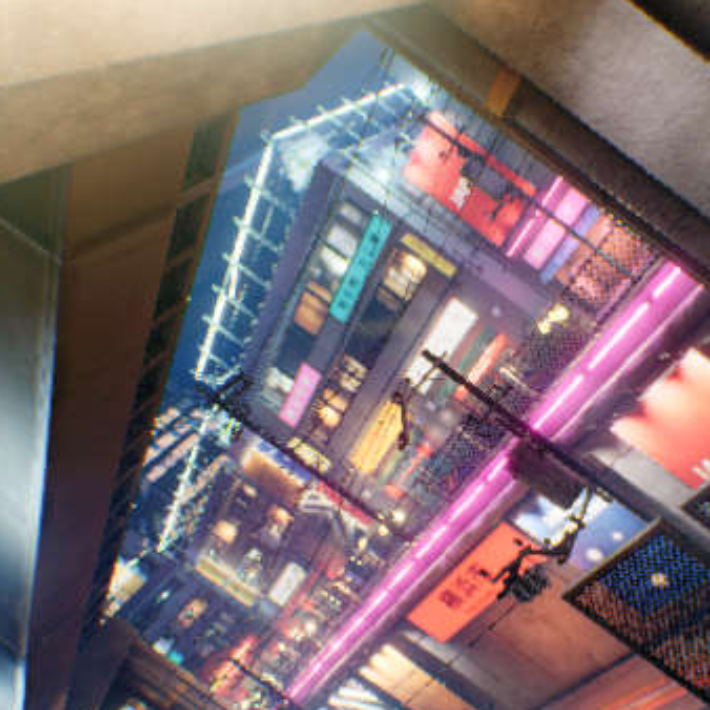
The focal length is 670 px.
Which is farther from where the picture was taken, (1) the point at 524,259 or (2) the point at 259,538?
(2) the point at 259,538

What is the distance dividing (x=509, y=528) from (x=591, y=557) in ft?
8.13

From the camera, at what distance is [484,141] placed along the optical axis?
2585cm

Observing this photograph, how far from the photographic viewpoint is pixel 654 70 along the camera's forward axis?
8.68m

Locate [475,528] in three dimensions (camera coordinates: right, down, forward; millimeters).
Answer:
(3482, 4924, 18285)

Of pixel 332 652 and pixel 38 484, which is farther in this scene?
pixel 332 652

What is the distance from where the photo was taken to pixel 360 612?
79.5 ft

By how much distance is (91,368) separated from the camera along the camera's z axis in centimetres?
1199

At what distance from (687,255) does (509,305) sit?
1640 cm

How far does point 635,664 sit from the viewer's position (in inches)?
693

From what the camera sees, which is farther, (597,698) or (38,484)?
(597,698)

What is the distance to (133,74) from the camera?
7.06 m

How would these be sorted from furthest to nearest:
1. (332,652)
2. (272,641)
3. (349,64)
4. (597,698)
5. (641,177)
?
(272,641) → (349,64) → (332,652) → (597,698) → (641,177)

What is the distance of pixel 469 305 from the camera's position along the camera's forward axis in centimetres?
2804

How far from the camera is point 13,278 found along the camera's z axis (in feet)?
33.9

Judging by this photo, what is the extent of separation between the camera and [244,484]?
49.3m

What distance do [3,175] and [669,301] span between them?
37.1 ft

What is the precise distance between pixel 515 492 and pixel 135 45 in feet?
45.4

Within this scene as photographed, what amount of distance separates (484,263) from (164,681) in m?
22.7

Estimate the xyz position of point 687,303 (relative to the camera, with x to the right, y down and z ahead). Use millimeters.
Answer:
(6502, -1003, 12245)

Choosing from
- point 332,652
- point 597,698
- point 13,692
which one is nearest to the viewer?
point 597,698

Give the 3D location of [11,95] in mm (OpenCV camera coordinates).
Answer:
(-2582, -1982, 6099)

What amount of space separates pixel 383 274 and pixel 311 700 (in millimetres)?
18642
